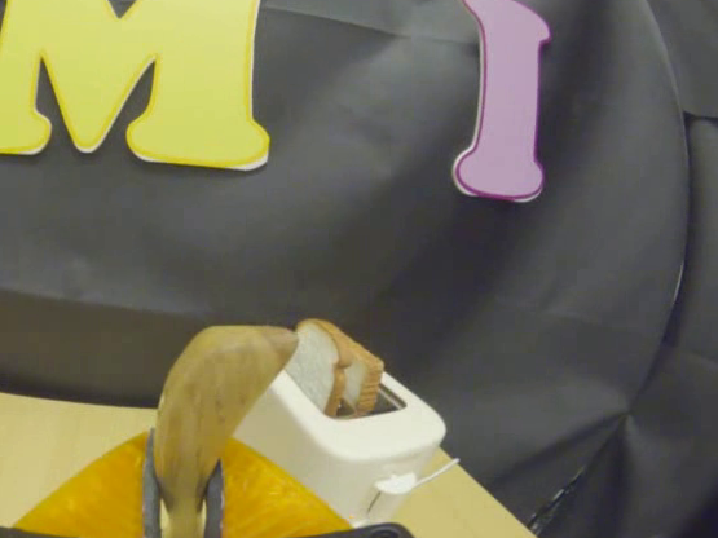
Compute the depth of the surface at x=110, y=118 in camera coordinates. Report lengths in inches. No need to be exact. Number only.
14
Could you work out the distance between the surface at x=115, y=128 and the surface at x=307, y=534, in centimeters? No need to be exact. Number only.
44
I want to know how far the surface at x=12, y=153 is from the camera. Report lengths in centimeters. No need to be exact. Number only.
33
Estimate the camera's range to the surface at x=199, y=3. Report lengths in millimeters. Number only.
360
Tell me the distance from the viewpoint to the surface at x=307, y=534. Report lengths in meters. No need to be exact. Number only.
0.08
